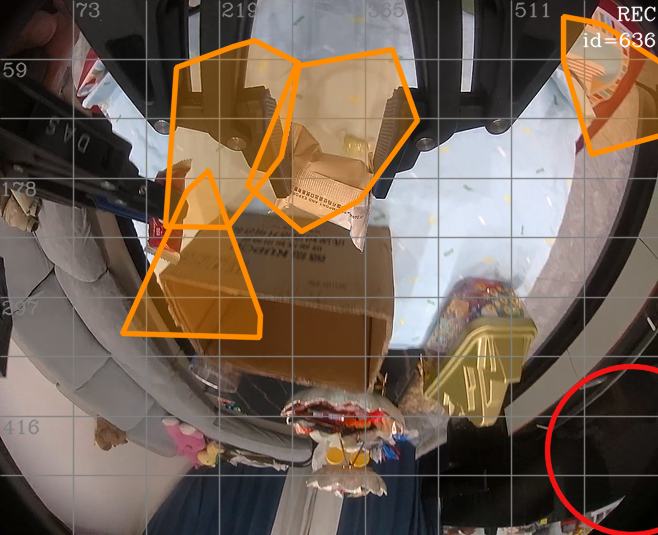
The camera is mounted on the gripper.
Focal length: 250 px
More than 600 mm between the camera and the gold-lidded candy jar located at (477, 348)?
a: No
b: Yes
a
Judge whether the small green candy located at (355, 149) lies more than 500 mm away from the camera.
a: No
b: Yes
a
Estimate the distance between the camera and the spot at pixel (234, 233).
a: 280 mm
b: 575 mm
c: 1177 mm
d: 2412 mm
a
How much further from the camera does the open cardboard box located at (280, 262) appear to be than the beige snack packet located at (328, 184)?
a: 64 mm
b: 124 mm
b
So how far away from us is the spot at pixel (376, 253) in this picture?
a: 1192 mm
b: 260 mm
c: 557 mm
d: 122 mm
b
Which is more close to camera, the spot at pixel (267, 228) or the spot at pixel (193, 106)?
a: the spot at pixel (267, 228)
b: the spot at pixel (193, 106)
b
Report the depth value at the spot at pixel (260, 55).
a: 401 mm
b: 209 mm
b
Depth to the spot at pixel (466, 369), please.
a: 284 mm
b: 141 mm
a
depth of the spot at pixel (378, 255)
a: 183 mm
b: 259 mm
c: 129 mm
b
